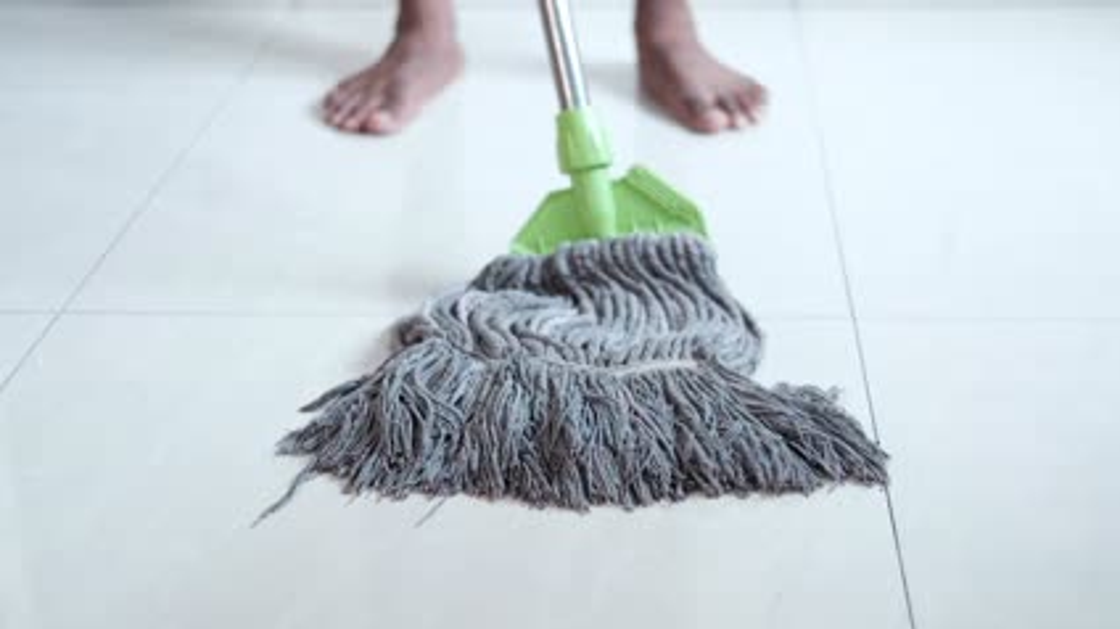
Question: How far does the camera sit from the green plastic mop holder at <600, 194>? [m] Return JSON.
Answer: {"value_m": 1.63}

